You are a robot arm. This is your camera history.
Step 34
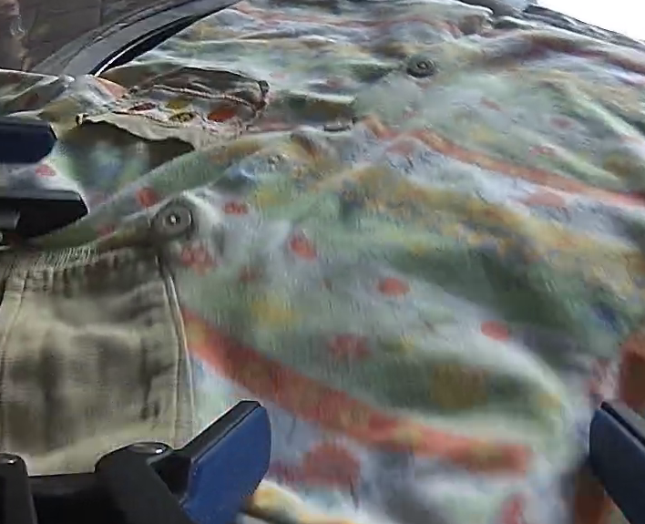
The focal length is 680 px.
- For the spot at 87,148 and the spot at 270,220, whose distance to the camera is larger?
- the spot at 87,148
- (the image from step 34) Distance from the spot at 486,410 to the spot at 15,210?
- Roughly 16.7 cm.
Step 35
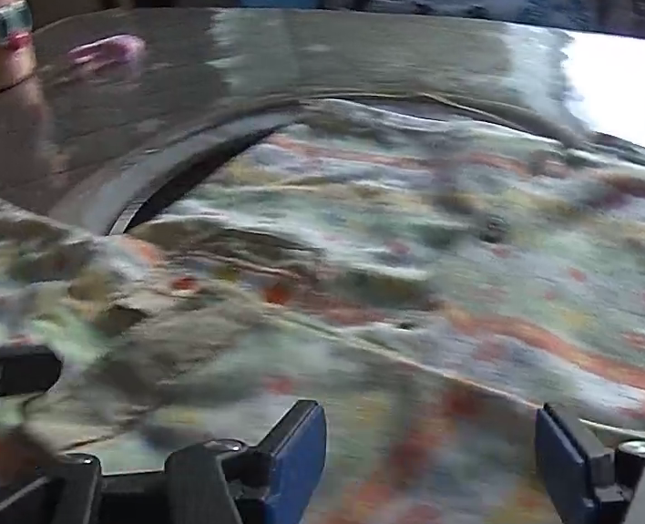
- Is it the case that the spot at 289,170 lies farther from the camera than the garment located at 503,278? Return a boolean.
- True
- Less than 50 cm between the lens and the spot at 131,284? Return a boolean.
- True
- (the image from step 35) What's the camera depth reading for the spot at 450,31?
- The camera is 56.4 cm from the spot at 450,31.
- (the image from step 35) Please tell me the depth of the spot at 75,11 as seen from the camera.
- It's 284.3 cm away.
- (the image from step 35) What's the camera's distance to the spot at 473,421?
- Around 20.0 cm.
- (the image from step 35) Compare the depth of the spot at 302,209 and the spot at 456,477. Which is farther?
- The more distant is the spot at 302,209.
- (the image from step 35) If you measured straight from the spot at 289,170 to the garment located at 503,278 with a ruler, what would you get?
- Around 15.4 cm.
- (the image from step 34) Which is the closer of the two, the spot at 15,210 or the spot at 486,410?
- The spot at 486,410, by the look of it.
